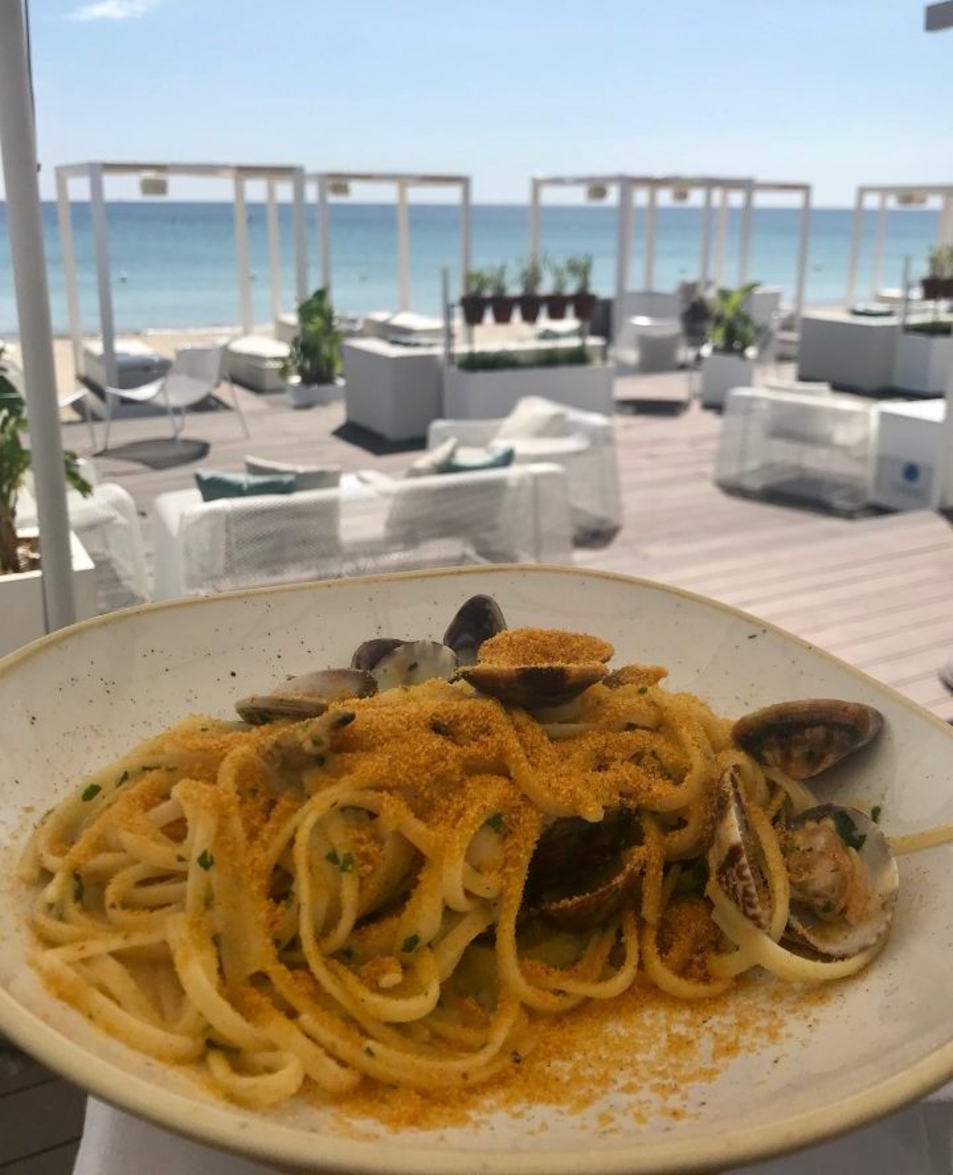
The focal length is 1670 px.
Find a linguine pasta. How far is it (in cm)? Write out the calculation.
Position in the image: (413, 879)
Edges: (36, 925), (850, 852)
Apparent size = sqrt((850 - 36)**2 + (925 - 852)**2) = 817 px
Actual size ~ 18.3 cm
Distance = focal length * actual size / apparent size = 1670 * 18.3 / 817 = 37.4 cm
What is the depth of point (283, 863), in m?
0.378
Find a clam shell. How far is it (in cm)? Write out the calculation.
Position in the image: (876, 877)
Edges: (837, 958), (855, 809)
Apparent size = sqrt((855 - 837)**2 + (958 - 809)**2) = 150 px
Actual size ~ 3.4 cm
Distance = focal length * actual size / apparent size = 1670 * 3.4 / 150 = 37.9 cm
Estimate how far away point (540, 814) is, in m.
0.377
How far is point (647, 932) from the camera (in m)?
0.377
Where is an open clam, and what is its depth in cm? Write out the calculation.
Position in the image: (814, 872)
Edges: (715, 831), (892, 912)
Apparent size = sqrt((892 - 715)**2 + (912 - 831)**2) = 195 px
Actual size ~ 4.4 cm
Distance = focal length * actual size / apparent size = 1670 * 4.4 / 195 = 37.7 cm
